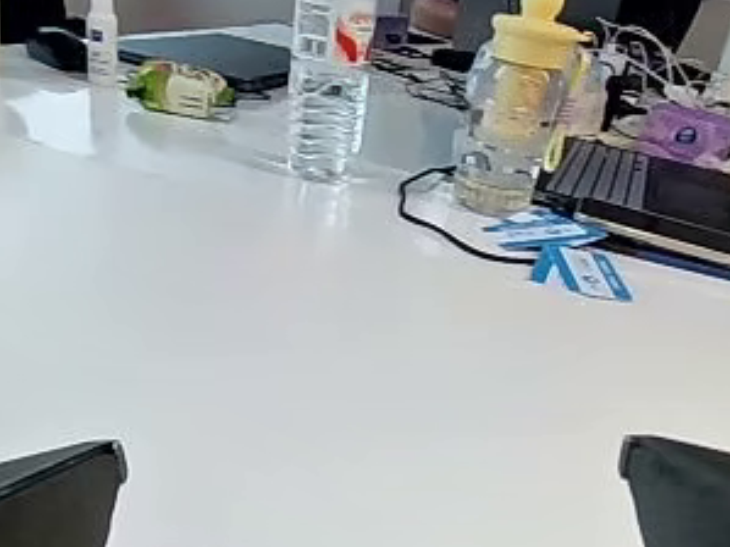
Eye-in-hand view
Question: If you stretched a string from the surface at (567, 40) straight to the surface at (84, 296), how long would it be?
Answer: 45.1 centimeters.

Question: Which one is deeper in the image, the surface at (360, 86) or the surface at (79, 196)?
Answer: The surface at (360, 86).

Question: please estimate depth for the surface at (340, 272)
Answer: 54.0 centimeters.

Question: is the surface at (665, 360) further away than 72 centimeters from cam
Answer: No.

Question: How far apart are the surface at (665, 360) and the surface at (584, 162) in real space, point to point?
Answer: 45.3 centimeters.

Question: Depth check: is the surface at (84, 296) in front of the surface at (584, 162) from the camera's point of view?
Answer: Yes.

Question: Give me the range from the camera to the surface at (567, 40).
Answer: 66.5 centimeters.

